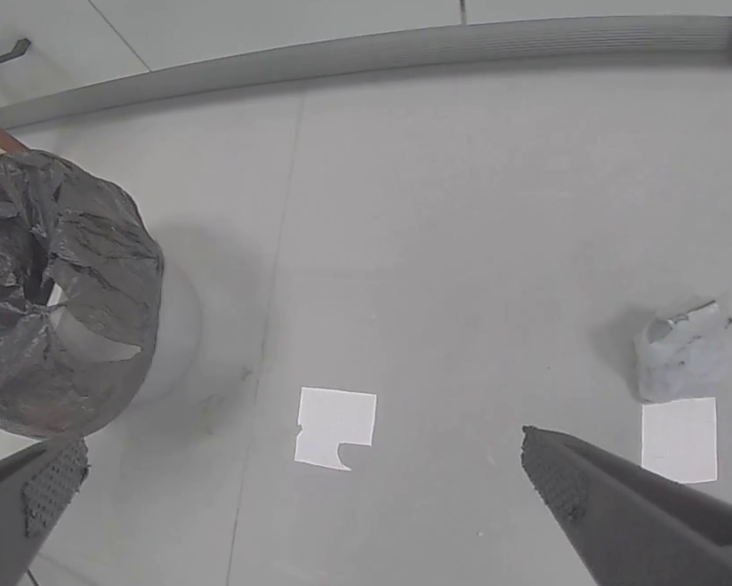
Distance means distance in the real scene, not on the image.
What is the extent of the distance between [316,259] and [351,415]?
6.81 inches

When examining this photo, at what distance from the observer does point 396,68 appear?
1.846 feet

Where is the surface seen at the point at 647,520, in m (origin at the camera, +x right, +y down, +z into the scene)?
(0.044, 0.036, 0.065)

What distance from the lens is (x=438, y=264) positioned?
1.589ft

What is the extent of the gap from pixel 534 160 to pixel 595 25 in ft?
0.590

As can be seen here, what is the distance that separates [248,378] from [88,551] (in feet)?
0.978

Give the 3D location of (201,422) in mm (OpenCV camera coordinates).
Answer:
(-176, 147, 486)

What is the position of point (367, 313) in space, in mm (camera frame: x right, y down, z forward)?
(2, 21, 484)

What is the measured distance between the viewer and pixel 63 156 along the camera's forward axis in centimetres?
65.7

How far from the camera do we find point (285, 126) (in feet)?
1.876

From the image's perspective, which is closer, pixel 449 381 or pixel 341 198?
pixel 449 381

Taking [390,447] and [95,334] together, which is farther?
[390,447]

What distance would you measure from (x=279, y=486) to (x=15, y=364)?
0.279m

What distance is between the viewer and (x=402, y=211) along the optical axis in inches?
19.97

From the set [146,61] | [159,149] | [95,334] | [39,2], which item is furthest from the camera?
[159,149]

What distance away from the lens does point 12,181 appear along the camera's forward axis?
336mm

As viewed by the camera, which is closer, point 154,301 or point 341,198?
point 154,301

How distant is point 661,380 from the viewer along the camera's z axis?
1.236ft

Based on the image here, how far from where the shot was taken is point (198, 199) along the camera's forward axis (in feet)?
1.862

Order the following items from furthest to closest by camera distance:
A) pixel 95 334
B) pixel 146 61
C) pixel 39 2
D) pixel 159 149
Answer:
pixel 159 149
pixel 146 61
pixel 39 2
pixel 95 334

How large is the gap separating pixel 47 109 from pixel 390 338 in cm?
72.0

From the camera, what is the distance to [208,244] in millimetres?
546

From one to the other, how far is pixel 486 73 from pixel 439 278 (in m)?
0.273
